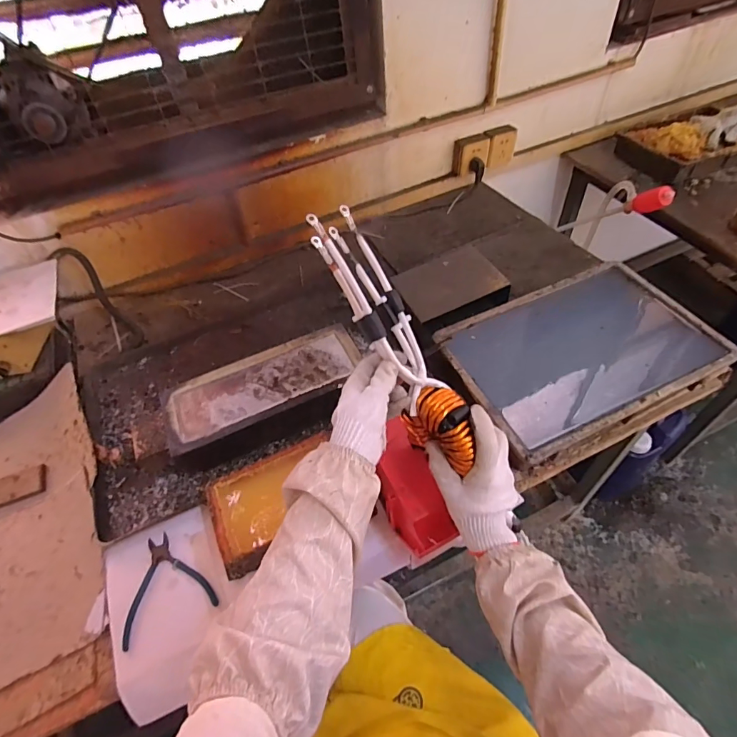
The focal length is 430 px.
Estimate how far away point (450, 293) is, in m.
0.873
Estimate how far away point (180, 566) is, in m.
0.621
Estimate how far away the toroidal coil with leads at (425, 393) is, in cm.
51.8
